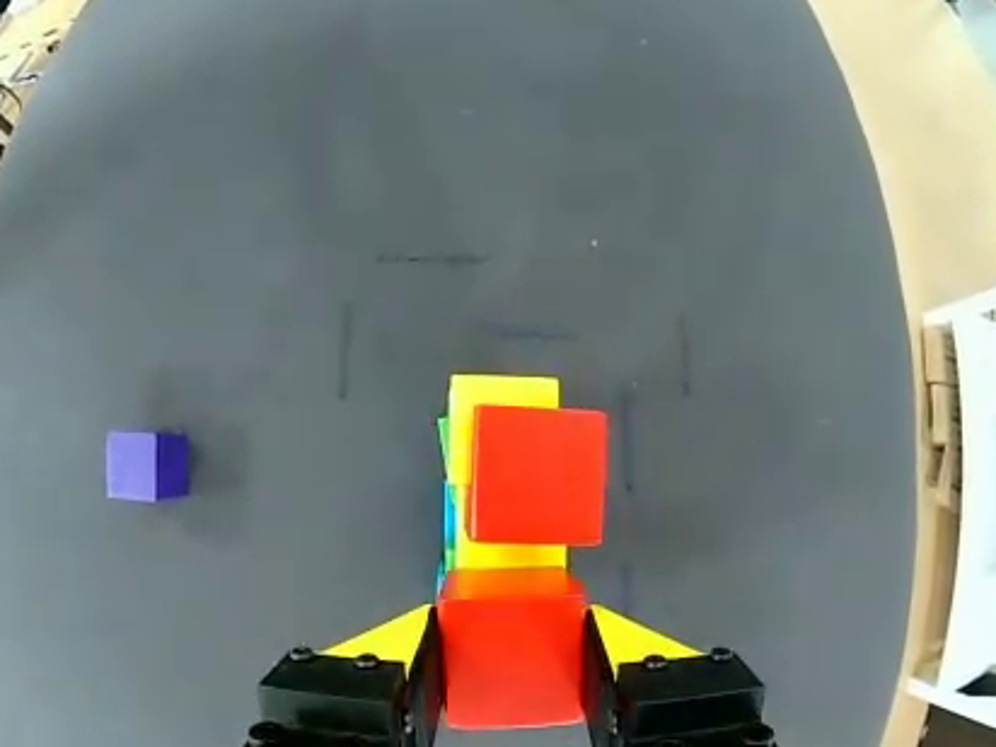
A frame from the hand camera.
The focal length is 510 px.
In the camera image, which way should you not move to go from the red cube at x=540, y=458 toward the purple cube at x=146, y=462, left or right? right
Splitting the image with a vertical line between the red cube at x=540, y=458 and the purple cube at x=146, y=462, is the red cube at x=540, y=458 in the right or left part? right
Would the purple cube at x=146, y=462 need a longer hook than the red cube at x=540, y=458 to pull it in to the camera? yes
